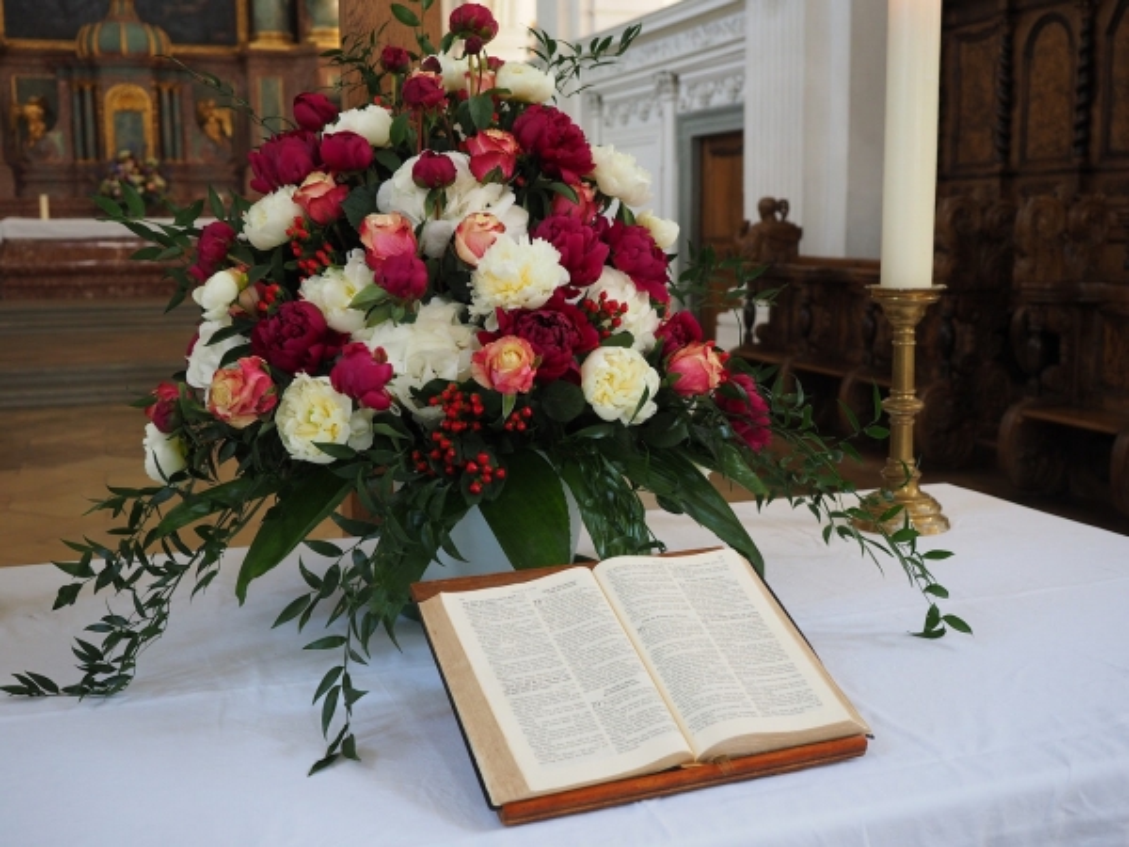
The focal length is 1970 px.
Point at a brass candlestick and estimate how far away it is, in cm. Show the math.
Location: (906, 413)
Edges: (902, 288), (921, 533)
Size in the image = √((921 − 902)² + (533 − 288)²) = 246 px
Physical size ≈ 28.5 cm
Depth = focal length × physical size / size in the image = 1970 × 28.5 / 246 = 228.2 cm
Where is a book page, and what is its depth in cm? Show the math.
Location: (725, 654)
Edges: (618, 558), (825, 738)
Size in the image = √((825 − 618)² + (738 − 558)²) = 274 px
Physical size ≈ 23.1 cm
Depth = focal length × physical size / size in the image = 1970 × 23.1 / 274 = 166.1 cm
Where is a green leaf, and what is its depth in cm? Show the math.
Location: (290, 522)
Edges: (236, 595), (333, 475)
Size in the image = √((333 − 236)² + (595 − 475)²) = 154 px
Physical size ≈ 13.8 cm
Depth = focal length × physical size / size in the image = 1970 × 13.8 / 154 = 176.5 cm
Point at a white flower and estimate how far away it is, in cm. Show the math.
Location: (454, 204)
Edges: (377, 196), (527, 213)
Size in the image = √((527 − 377)² + (213 − 196)²) = 151 px
Physical size ≈ 13.9 cm
Depth = focal length × physical size / size in the image = 1970 × 13.9 / 151 = 181.3 cm
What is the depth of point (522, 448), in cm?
181.3
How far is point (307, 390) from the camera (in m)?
1.73
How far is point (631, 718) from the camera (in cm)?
157.7
